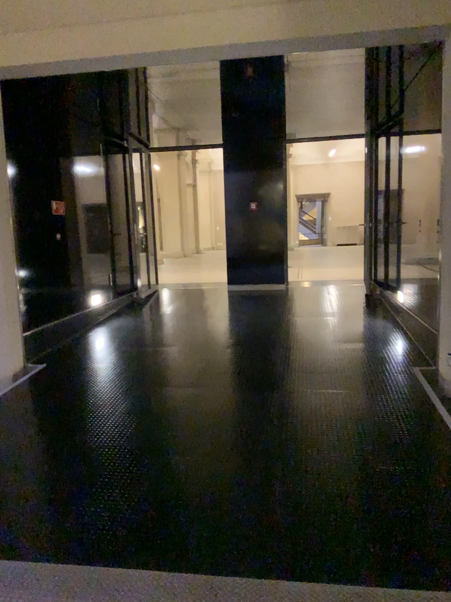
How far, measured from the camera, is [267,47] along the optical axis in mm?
4094

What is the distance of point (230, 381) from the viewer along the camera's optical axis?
4273mm

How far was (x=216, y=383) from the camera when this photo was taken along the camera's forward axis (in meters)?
4.23

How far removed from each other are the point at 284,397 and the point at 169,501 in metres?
1.47

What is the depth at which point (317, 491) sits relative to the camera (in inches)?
106

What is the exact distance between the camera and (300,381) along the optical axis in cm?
415

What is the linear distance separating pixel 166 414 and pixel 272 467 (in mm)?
1066

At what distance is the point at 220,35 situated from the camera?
412 cm

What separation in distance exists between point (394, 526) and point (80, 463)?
6.09 ft

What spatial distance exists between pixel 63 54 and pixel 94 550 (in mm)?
3912

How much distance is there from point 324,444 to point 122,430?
140 cm

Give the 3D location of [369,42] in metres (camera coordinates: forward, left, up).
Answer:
(4.02, -1.16, 2.03)

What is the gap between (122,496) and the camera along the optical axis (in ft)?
9.07

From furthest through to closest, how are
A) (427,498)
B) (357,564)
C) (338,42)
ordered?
(338,42) > (427,498) > (357,564)

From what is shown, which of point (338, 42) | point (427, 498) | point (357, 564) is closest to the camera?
point (357, 564)

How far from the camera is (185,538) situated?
237cm

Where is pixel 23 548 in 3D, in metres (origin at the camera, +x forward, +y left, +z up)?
(2.35, 0.95, -1.19)

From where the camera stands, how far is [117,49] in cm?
428

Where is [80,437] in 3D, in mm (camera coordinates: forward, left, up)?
(3416, 989, -976)

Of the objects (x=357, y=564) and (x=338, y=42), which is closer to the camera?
(x=357, y=564)

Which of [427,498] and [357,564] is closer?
[357,564]

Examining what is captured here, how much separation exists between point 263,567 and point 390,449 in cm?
129
